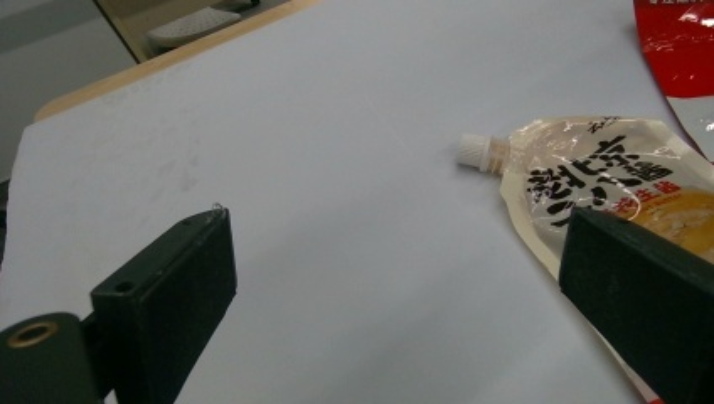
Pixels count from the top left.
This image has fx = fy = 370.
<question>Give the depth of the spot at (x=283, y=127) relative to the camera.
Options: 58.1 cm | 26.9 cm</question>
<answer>26.9 cm</answer>
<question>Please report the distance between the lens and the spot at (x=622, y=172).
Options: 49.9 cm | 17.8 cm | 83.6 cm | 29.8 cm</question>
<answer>17.8 cm</answer>
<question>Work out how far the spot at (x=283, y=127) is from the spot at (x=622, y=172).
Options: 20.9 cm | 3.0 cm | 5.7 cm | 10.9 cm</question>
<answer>20.9 cm</answer>
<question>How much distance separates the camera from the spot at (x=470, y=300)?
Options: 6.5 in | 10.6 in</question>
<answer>6.5 in</answer>
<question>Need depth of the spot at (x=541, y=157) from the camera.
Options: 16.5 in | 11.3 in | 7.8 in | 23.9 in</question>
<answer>7.8 in</answer>
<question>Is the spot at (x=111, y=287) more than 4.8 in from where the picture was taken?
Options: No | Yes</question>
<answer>No</answer>
